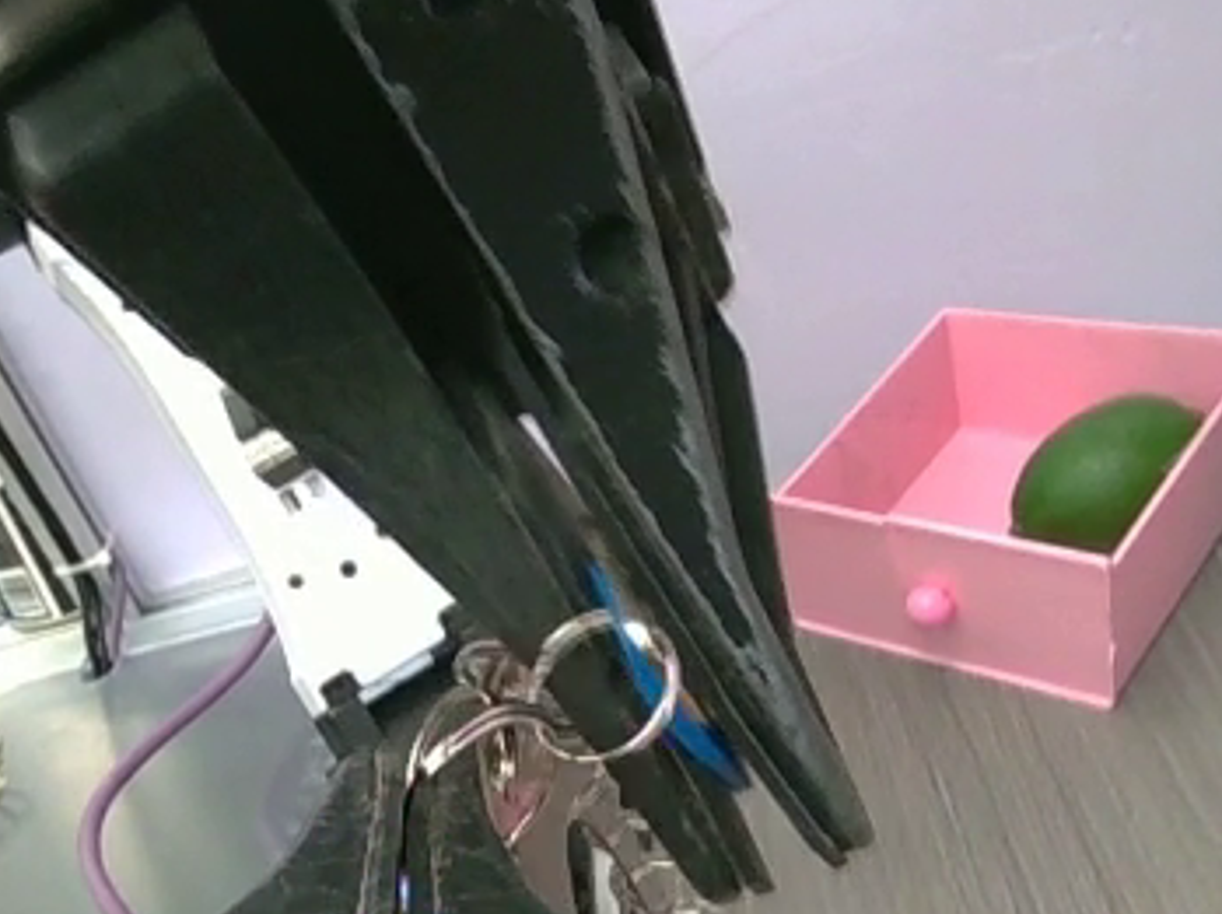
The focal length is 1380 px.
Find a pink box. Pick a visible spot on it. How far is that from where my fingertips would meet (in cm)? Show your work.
Where the fingertips would meet: at (403, 801), depth ≈ 14.9 cm
Pink box: at (901, 558), depth ≈ 57.1 cm
Ahead = object depth − fingertip depth = 57.1 − 14.9 = 42.2 cm
Right of the fingertips ≈ 20.0 cm
Down from the fingertips ≈ -5.0 cm
Straight-line distance = √(ahead² + right² + down²) = √(42.2² + 20.0² + (-5.0)²) = 47.0 cm
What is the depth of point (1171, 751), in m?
0.521
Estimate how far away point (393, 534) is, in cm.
15.8
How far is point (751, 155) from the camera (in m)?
0.676
